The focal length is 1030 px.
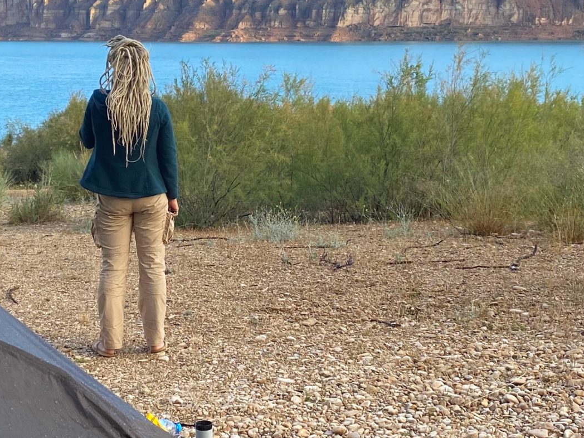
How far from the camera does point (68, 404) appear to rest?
3217mm

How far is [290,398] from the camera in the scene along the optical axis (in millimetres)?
5978

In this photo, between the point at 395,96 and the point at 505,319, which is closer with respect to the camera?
the point at 505,319

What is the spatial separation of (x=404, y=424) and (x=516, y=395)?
808 millimetres

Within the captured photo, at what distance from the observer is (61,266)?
34.5 ft

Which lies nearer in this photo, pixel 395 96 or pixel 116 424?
pixel 116 424

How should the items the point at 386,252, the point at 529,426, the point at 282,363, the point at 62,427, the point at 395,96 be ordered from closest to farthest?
the point at 62,427, the point at 529,426, the point at 282,363, the point at 386,252, the point at 395,96

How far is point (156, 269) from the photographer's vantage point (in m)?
6.66

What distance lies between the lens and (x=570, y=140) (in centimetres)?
1333

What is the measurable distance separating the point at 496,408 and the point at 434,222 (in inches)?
294

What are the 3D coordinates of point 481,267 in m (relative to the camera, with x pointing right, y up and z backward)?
(1.69, -0.43, -9.63)

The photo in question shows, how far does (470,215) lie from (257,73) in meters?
5.11

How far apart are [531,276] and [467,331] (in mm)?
1924

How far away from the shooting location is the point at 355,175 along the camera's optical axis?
1411 centimetres

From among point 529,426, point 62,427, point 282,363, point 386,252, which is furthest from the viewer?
point 386,252

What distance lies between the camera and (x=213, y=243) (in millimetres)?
12020

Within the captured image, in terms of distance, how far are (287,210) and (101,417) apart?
11047mm

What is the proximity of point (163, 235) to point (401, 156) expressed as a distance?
305 inches

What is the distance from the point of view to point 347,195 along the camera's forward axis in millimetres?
14190

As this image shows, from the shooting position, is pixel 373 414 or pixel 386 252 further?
pixel 386 252

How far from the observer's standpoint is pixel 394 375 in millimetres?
6416

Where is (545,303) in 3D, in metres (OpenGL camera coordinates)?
(1.90, -0.63, -8.12)

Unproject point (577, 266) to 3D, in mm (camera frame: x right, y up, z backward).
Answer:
(2497, -402, -9508)
